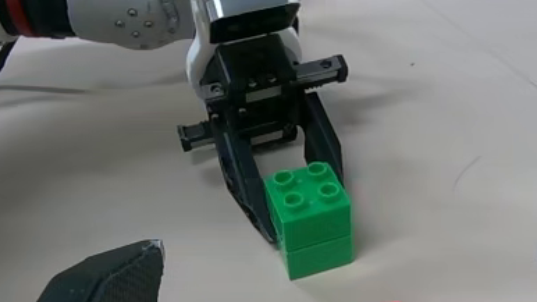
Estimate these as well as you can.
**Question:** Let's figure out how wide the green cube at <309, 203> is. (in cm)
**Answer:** About 3.1 centimeters, judging by the image.

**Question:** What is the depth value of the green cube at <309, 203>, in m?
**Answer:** The camera is 0.226 meters from the green cube at <309, 203>.

